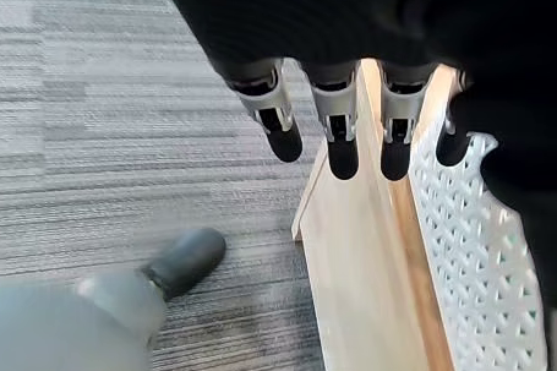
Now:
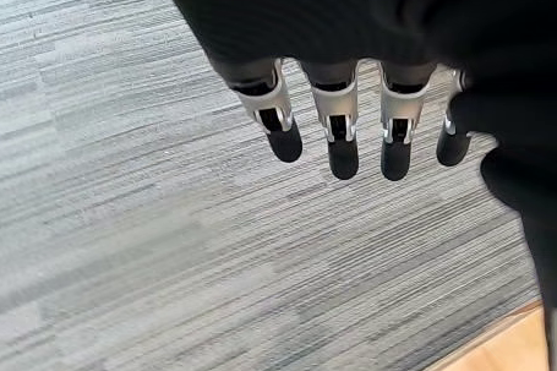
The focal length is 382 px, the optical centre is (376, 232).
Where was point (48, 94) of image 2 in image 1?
out of view
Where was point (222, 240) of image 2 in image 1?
hidden
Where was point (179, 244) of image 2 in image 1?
out of view
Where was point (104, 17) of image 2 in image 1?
out of view
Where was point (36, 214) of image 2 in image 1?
out of view
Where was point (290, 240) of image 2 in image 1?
hidden
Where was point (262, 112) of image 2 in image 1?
on the gripper
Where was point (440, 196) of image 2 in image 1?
hidden
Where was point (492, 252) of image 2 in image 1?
hidden
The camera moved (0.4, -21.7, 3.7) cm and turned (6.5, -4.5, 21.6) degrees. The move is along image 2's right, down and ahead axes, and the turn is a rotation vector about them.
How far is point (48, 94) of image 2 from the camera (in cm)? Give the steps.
In image 1: out of view, so can't triangulate
Depth by eye ~ 71.3 cm
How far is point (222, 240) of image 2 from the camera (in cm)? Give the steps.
In image 1: hidden, so can't triangulate
Depth by eye ~ 64.8 cm
